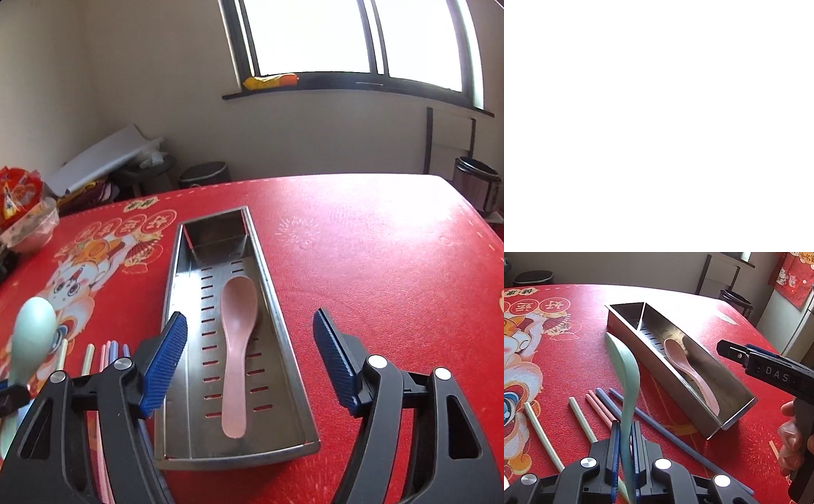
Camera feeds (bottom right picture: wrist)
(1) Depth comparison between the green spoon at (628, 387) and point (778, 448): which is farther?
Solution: Looks like point (778, 448).
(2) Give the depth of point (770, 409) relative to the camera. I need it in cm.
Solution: Its depth is about 31.2 centimeters.
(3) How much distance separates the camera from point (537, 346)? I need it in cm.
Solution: About 25.9 centimeters from the camera.
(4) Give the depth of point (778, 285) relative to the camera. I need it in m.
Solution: Depth: 1.437 meters.
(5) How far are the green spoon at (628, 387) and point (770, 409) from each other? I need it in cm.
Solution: Roughly 30.0 centimeters in a straight line.
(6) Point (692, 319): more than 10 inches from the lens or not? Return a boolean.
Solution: true
